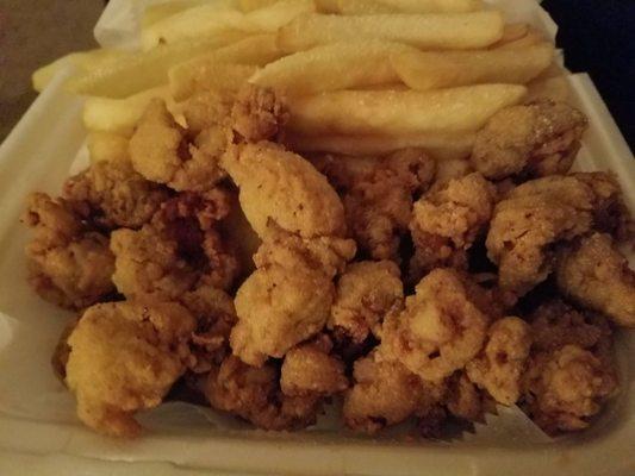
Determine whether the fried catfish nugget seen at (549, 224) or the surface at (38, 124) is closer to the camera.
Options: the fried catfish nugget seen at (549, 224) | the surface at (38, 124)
the fried catfish nugget seen at (549, 224)
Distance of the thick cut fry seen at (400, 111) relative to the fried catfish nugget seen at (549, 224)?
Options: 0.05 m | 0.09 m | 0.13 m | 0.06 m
0.06 m
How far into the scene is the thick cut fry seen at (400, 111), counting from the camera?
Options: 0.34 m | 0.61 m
0.34 m
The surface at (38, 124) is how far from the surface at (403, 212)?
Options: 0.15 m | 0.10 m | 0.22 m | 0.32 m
0.15 m
